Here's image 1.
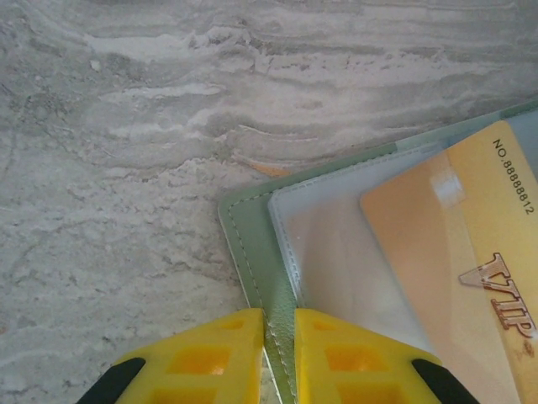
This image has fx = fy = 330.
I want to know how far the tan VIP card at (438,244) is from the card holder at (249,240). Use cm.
Approximately 5.5 centimeters
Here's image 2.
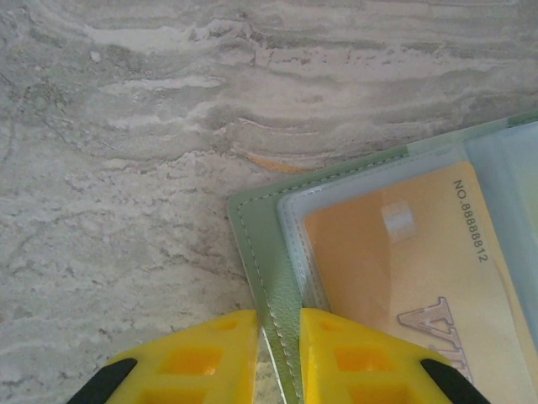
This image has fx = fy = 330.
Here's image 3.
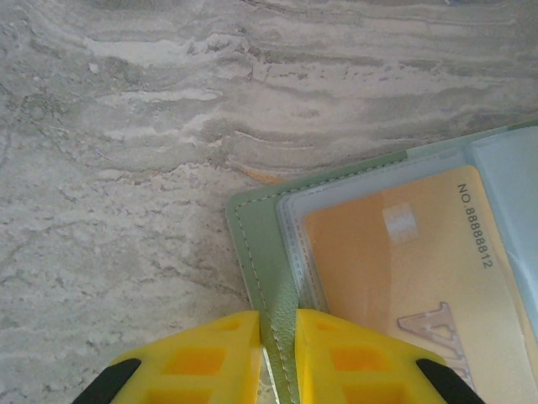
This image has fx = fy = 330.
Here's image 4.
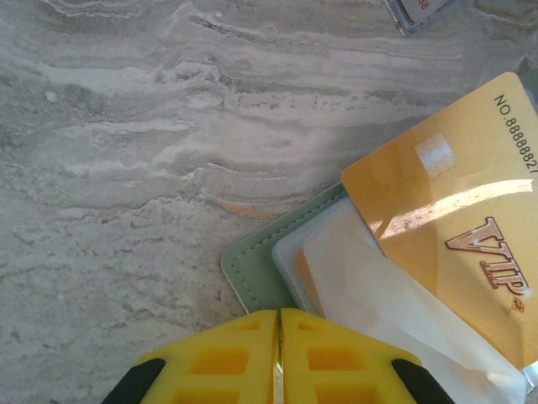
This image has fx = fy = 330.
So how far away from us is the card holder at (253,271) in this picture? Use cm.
Approximately 9.4 centimeters
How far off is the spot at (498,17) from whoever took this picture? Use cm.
Approximately 14.3 centimeters
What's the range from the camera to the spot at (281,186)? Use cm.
Approximately 10.2 centimeters
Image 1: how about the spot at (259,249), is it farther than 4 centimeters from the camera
Yes
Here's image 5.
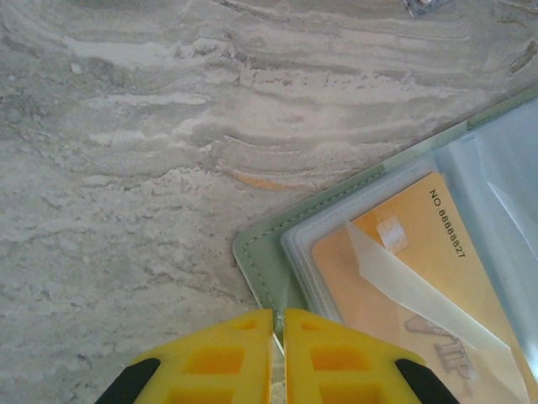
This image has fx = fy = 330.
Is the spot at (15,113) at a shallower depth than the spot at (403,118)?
Yes
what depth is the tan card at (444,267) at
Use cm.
Approximately 10.9 centimeters
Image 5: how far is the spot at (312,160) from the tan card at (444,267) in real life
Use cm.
Approximately 5.7 centimeters
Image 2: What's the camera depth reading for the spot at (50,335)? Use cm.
Approximately 8.4 centimeters
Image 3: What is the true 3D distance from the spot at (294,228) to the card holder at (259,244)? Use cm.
Approximately 1.1 centimeters
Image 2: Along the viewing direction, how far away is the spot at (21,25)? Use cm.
Approximately 8.7 centimeters
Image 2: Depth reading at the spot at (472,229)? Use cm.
Approximately 9.5 centimeters
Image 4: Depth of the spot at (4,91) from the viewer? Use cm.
Approximately 8.1 centimeters
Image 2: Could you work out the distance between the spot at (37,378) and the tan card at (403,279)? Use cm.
Approximately 10.0 centimeters
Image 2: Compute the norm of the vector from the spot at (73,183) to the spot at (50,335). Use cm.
Approximately 4.0 centimeters
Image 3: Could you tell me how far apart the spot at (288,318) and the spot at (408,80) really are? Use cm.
Approximately 8.6 centimeters
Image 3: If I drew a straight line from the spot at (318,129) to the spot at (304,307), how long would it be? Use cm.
Approximately 5.3 centimeters
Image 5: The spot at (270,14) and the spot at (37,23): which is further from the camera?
The spot at (270,14)
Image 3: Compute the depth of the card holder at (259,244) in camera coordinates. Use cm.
Approximately 9.3 centimeters
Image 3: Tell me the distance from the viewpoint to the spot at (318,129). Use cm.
Approximately 10.3 centimeters
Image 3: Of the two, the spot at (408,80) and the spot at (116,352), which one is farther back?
The spot at (408,80)
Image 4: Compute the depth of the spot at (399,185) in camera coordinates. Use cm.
Approximately 9.5 centimeters
